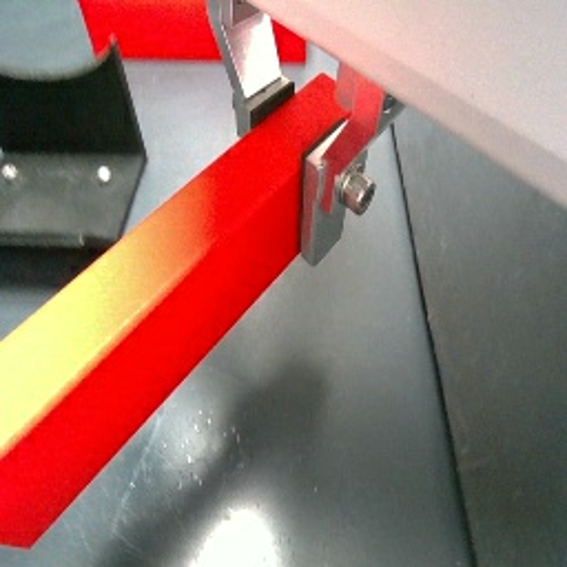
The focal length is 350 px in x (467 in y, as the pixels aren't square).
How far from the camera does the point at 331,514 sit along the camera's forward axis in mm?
162

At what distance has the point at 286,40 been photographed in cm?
35.0

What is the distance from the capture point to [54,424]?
0.097 metres

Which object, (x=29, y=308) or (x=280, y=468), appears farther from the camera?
(x=29, y=308)

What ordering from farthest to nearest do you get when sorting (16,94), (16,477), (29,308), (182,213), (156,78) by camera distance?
1. (156,78)
2. (16,94)
3. (29,308)
4. (182,213)
5. (16,477)

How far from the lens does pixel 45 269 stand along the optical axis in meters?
0.234

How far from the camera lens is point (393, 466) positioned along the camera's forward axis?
0.172 m

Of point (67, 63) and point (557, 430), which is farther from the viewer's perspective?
point (67, 63)

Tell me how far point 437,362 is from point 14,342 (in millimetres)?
197

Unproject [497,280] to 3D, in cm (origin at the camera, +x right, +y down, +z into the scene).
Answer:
(11.4, -0.1, 17.8)

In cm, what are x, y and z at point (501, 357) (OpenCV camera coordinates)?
(10.7, 2.7, 16.4)

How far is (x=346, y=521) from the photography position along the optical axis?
0.527ft

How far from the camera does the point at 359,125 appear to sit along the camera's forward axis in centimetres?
12.4

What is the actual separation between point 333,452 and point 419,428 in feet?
0.155

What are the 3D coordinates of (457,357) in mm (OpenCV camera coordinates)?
(95, 29, 181)

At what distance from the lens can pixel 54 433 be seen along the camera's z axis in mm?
99

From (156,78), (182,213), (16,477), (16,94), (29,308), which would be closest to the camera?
(16,477)

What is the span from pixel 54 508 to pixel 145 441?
6.7 centimetres

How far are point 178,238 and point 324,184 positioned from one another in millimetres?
56

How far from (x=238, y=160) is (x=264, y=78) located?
0.033m

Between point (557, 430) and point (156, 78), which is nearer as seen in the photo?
point (557, 430)

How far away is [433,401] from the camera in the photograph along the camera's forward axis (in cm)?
18.7

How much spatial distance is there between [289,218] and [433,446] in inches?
4.61
